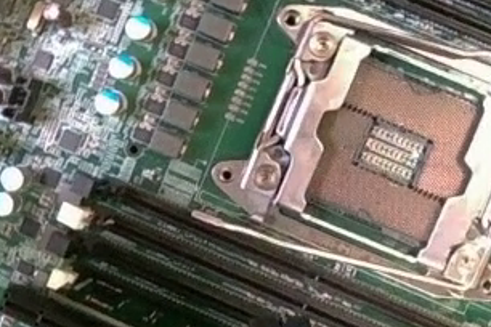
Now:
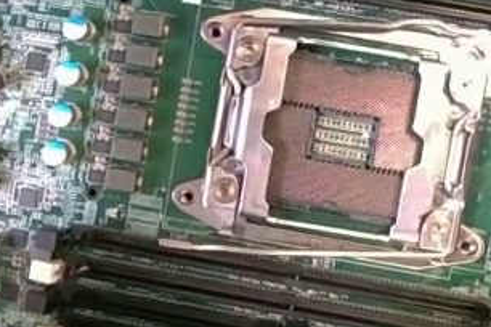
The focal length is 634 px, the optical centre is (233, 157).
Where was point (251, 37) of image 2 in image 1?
[327, 33]
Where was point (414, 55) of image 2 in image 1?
[482, 87]
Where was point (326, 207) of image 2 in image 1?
[360, 216]
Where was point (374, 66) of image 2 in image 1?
[440, 89]
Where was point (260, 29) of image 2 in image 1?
[337, 28]
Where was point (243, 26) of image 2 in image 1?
[320, 20]
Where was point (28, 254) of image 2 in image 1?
[57, 195]
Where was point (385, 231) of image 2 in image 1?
[413, 253]
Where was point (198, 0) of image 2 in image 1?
out of view
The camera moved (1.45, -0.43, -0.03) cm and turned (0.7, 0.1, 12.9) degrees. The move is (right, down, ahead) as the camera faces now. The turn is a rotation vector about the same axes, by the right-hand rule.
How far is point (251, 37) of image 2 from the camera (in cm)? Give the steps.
Same point in image 1: (327, 33)
Lens distortion: small
Without the rotation = (327, 33) rotated by (-0.7, -0.1, -12.9) degrees = (297, 23)
Disparity in x = 297 - 251 = 46 px
Pixels from centre = 297 - 233 = 64 px
Depth = (focal length × move right - pixels from centre × move ahead) / disparity = (634 × 1.45 - 64 × (-0.03)) / 46 = (919.3 - (-1.92)) / 46 = 921.22 / 46 = 20.0 cm
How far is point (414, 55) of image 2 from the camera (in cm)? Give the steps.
Same point in image 1: (482, 87)
Lens distortion: small
Without the rotation = (482, 87) rotated by (-0.7, -0.1, -12.9) degrees = (459, 41)
Disparity in x = 459 - 414 = 45 px
Pixels from centre = 459 - 233 = 226 px
Depth = (focal length × move right - pixels from centre × move ahead) / disparity = (634 × 1.45 - 226 × (-0.03)) / 45 = (919.3 - (-6.78)) / 45 = 926.08 / 45 = 20.6 cm
